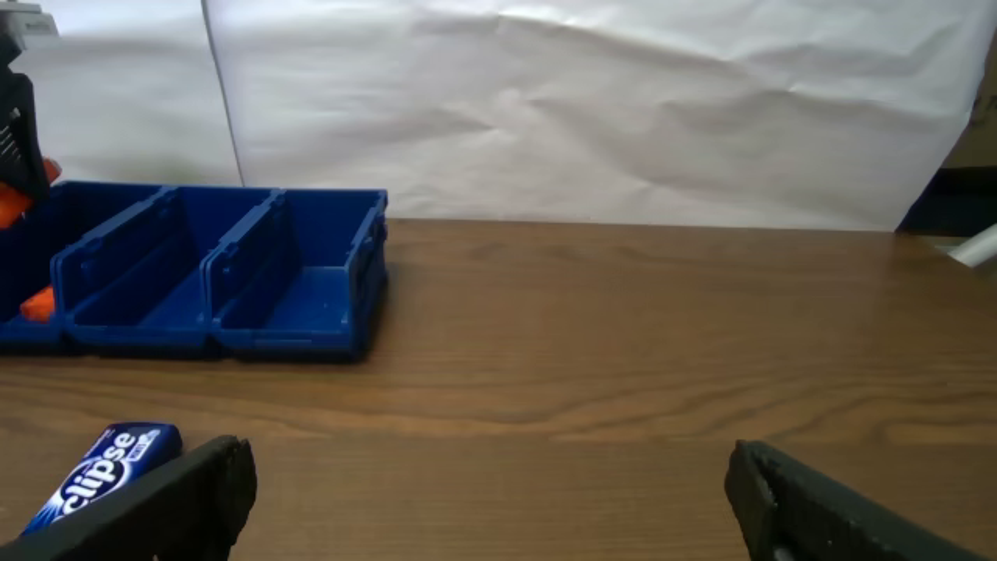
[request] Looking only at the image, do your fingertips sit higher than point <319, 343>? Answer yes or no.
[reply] No.
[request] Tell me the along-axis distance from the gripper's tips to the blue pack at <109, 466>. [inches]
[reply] Estimated 4.2 in.
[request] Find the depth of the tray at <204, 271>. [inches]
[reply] Somewhere near 13.4 in.
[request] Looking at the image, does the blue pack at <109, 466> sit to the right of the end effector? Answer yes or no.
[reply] no
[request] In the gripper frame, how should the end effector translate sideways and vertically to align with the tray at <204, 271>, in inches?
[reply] Go 7.9 in left and 3.1 in down.
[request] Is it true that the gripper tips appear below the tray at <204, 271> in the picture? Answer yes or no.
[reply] Yes.
